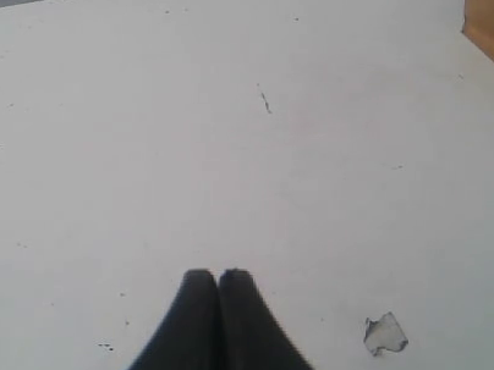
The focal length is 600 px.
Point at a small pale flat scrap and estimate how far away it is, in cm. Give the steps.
Pixel: (384, 336)
Edge pixels: (364, 340), (401, 329)
Apparent span = √((401 − 364)² + (340 − 329)²) = 39 px
Real span ≈ 1.9 cm
Depth = focal length × real span ÷ apparent span = 600 × 1.9 ÷ 39 = 29.2 cm
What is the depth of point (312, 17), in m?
0.55
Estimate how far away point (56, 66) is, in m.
0.54
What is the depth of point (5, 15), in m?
0.63
